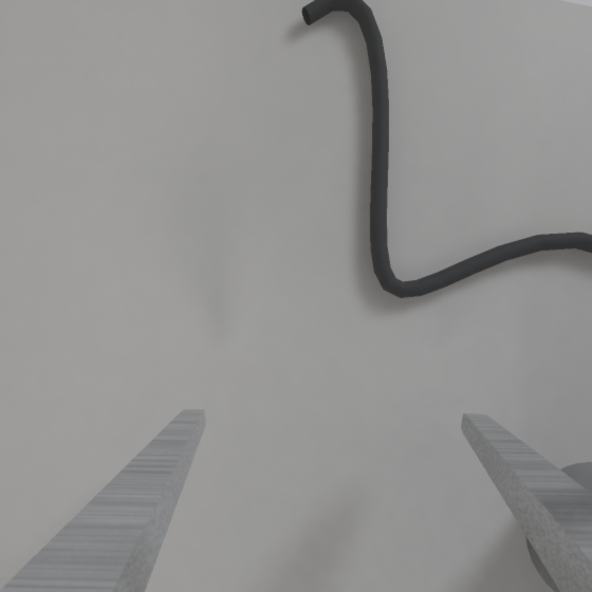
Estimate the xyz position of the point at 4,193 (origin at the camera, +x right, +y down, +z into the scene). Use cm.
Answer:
(-10.6, -3.7, 12.6)

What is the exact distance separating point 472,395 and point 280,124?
0.388 feet

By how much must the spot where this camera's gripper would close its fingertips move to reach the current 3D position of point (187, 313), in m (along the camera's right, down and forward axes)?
(-0.048, -0.027, 0.027)

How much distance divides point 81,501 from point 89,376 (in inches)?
1.62

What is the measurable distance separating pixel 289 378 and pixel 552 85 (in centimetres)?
14.5

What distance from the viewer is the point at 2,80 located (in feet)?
0.426

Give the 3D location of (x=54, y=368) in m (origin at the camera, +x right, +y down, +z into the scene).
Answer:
(-0.084, 0.025, 0.120)

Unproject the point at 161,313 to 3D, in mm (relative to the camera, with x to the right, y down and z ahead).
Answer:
(-47, 6, 122)

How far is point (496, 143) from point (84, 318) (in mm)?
161

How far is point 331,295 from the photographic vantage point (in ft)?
0.402

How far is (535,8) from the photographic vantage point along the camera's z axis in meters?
0.132

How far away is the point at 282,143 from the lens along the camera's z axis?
128 millimetres

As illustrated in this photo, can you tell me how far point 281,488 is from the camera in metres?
0.117

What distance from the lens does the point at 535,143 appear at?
127mm

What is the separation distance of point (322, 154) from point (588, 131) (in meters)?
0.098

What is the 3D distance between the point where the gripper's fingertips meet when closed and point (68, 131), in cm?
13.7

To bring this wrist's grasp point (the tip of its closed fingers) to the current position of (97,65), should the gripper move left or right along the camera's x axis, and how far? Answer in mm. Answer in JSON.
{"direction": "left", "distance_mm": 85}

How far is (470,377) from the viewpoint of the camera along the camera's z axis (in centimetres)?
12.0

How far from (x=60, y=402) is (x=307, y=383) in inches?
3.34

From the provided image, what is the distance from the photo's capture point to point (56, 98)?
0.129 metres

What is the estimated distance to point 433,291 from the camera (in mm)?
119
